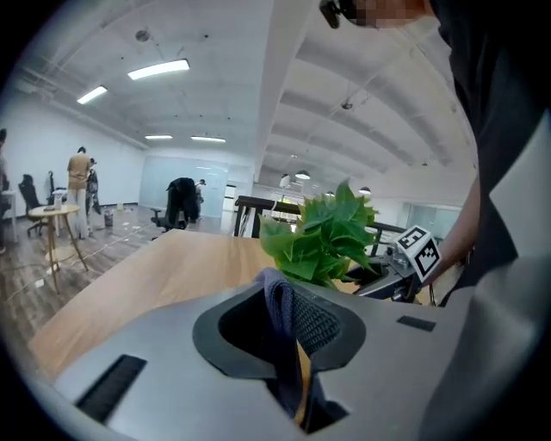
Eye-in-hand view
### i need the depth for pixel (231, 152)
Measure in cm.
464 cm or so.

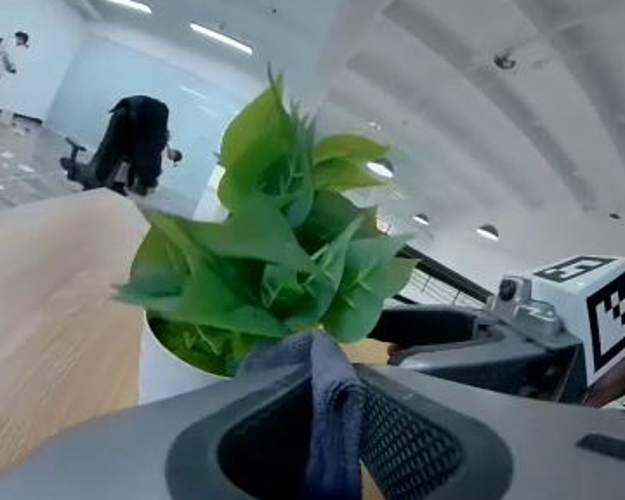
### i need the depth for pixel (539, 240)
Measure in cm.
481 cm or so.

